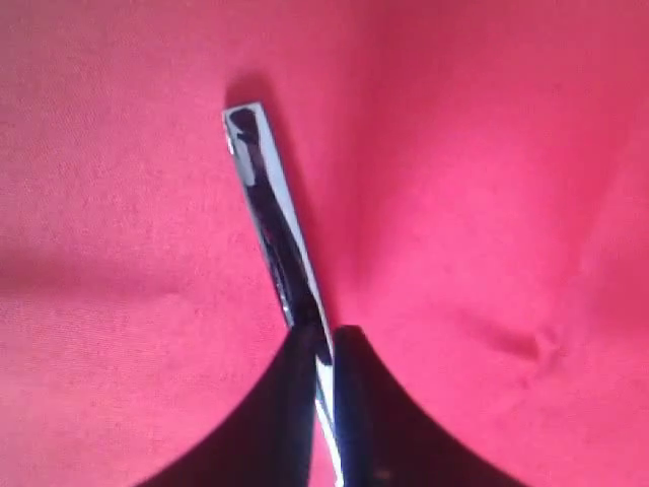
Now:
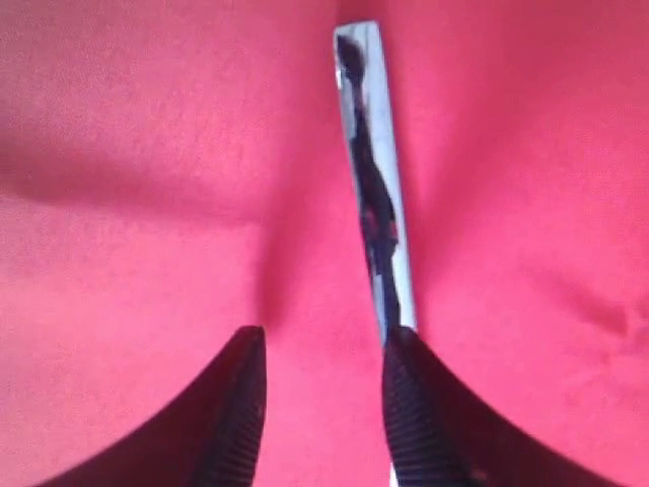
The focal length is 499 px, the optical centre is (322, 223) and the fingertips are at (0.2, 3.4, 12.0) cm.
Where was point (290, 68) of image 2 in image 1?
[187, 150]
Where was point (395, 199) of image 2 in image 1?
[303, 253]
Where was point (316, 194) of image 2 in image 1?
[232, 264]
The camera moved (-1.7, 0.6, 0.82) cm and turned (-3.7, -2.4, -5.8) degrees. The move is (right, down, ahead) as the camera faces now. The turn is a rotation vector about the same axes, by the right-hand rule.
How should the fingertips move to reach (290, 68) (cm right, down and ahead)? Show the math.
In image 1: (187, 150)
Lens distortion: small
With the camera's turn undone = (187, 150) rotated by (3.7, 2.4, 5.8) degrees = (217, 105)
Disparity in x = 217 - 290 = -73 px
Pixels from centre = 217 - 322 = -105 px
Depth = (focal length * move right - pixels from centre * move ahead) / disparity = (499 * (-1.7) - (-105) * 0.82) / (-73) = (-848.3 - (-86.1)) / (-73) = -762.2 / (-73) = 10.4 cm
Right of the camera = (x - centre x) * depth / focal length = (290 - 322) * 10.4 / 499 = -0.7 cm
Down from the camera = (y - centre y) * depth / focal length = (68 - 223) * 10.4 / 499 = -3.2 cm
Offset = (right, down, depth) - fingertips = (-0.7, -3.2, 10.4) - (0.2, 3.4, 12.0) = (-0.9, -6.6, -1.6) cm
Would closing now pinch that exact spot? no
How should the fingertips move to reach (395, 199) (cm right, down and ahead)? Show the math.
In image 1: (303, 253)
Lens distortion: small
With the camera's turn undone = (303, 253) rotated by (3.7, 2.4, 5.8) degrees = (323, 220)
Disparity in x = 323 - 395 = -72 px
Pixels from centre = 323 - 322 = 1 px
Depth = (focal length * move right - pixels from centre * move ahead) / disparity = (499 * (-1.7) - 1 * 0.82) / (-72) = (-848.3 - 0.82) / (-72) = -849.12 / (-72) = 11.8 cm
Right of the camera = (x - centre x) * depth / focal length = (395 - 322) * 11.8 / 499 = 1.7 cm
Down from the camera = (y - centre y) * depth / focal length = (199 - 223) * 11.8 / 499 = -0.6 cm
Offset = (right, down, depth) - fingertips = (1.7, -0.6, 11.8) - (0.2, 3.4, 12.0) = (1.5, -4.0, -0.2) cm
Would closing now pinch that exact spot? no
